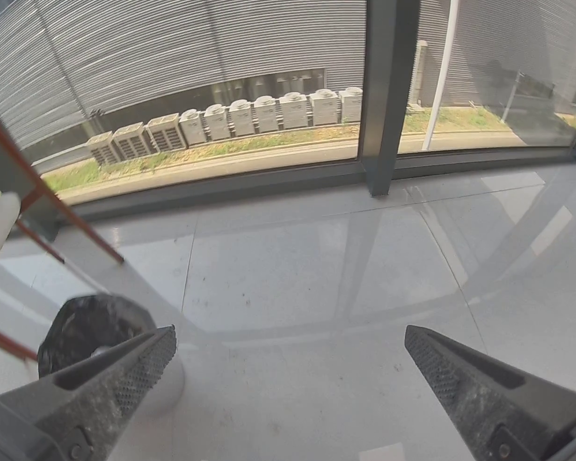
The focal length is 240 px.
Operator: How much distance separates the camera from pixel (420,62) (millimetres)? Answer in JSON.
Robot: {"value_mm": 621}
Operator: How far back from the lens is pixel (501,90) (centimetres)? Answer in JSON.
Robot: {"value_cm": 68.1}
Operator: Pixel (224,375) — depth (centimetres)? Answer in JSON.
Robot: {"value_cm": 54.1}
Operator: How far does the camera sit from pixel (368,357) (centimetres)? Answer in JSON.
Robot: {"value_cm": 53.6}
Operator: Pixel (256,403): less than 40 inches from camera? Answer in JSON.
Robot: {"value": true}
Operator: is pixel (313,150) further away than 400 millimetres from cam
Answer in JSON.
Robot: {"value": true}
